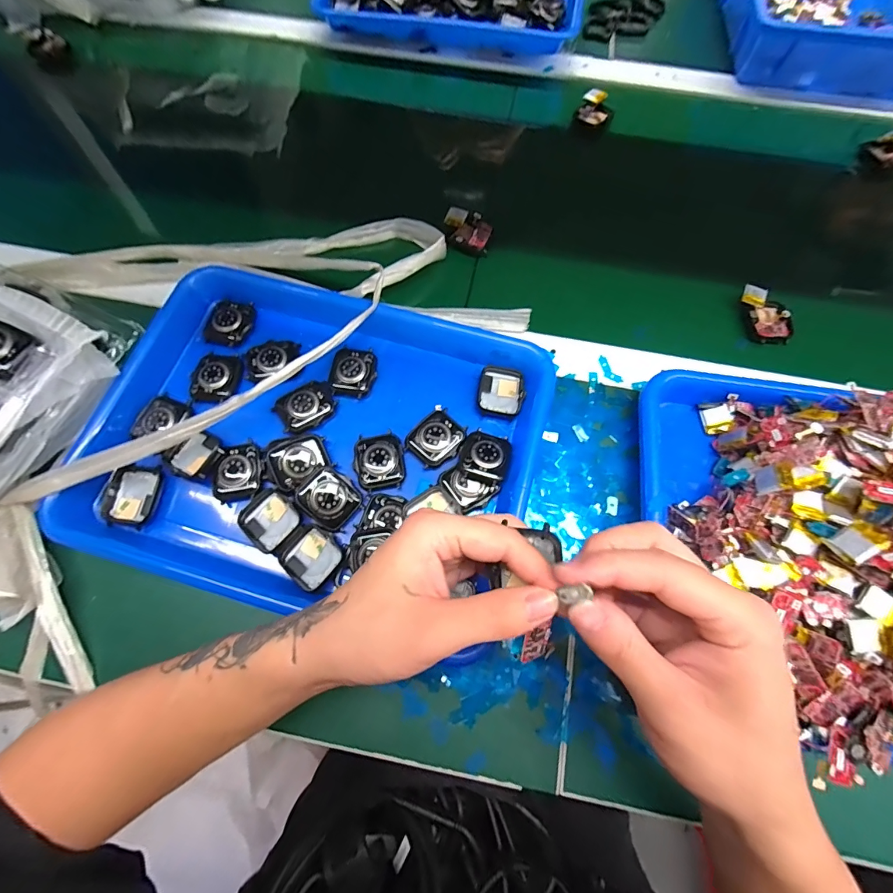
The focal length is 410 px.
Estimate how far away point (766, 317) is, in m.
0.38
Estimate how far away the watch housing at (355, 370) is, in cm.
35.0
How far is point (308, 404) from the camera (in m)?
0.33
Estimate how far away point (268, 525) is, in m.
0.30
